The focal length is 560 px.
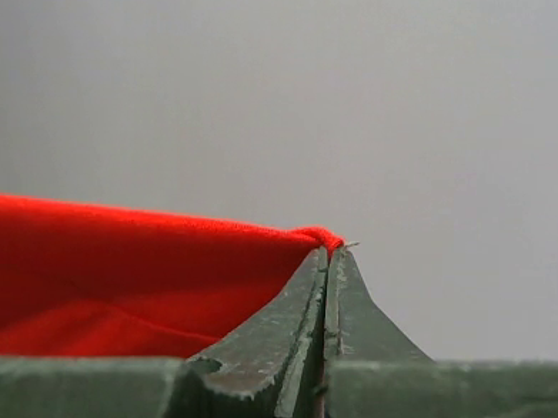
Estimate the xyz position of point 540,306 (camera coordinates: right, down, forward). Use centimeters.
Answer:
(35.0, 13.1, 71.9)

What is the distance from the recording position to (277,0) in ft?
2.59

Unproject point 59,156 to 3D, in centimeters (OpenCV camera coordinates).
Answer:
(-36.2, -8.9, 98.2)

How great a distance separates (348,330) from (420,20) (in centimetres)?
70.3

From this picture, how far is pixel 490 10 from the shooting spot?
679mm

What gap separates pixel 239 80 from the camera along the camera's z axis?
834mm

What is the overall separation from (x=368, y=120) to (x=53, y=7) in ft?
1.80

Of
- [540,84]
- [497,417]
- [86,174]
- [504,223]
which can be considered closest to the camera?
[497,417]

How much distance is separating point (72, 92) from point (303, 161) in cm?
41.1

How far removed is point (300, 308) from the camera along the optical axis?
0.334 feet

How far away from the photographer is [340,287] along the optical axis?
0.11 metres

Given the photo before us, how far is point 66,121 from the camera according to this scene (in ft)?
3.16

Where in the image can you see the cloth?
[70,276]

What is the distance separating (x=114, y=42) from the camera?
904 millimetres

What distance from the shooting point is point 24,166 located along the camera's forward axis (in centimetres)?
101.4

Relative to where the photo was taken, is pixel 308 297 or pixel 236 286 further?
pixel 236 286

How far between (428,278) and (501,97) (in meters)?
0.27

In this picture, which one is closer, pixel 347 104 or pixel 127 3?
pixel 347 104
